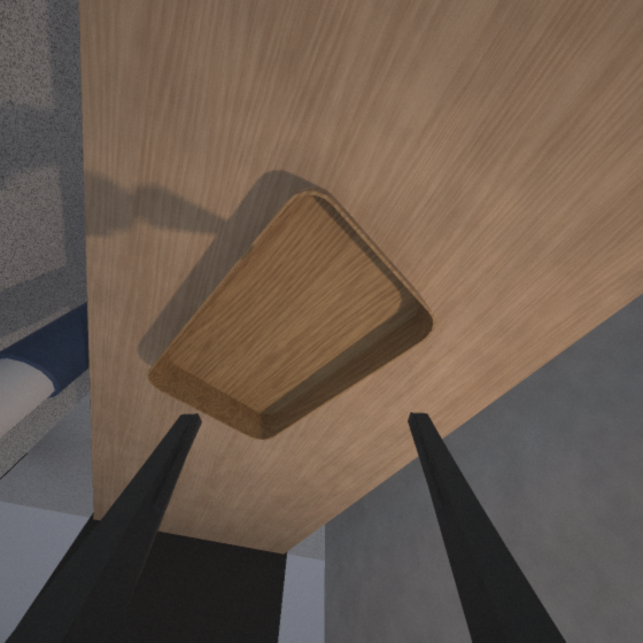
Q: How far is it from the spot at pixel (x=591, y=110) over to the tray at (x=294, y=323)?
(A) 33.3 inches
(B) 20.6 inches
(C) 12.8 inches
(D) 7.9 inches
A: (C) 12.8 inches
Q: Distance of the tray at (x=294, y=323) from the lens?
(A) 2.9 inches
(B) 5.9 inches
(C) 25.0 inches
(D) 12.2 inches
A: (D) 12.2 inches
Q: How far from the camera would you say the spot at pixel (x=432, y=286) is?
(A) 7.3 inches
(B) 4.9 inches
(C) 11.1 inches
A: (C) 11.1 inches
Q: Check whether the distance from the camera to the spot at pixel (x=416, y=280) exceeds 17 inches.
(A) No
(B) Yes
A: (A) No
